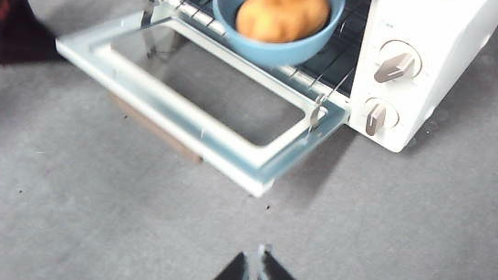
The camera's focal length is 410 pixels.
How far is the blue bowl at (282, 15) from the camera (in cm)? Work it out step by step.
True size ≈ 11.6 cm
Edge pixels: (215, 15), (340, 15)
Size in pixels = 340 - 215 = 125 px
Distance from the camera = focal length · true size / size in pixels = 410 · 11.6 / 125 = 38.0 cm
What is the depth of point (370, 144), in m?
0.483
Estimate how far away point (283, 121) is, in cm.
50.2
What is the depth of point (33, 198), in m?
0.474
